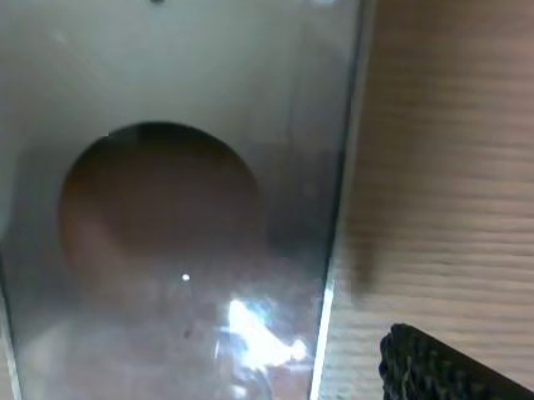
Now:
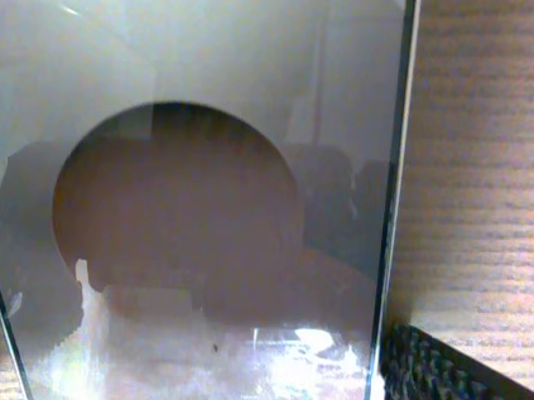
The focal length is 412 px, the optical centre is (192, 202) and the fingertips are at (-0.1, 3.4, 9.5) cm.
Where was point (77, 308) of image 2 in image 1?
[71, 294]
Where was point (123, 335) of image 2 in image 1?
[107, 322]
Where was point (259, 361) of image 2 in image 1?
[222, 347]
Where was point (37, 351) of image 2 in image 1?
[32, 332]
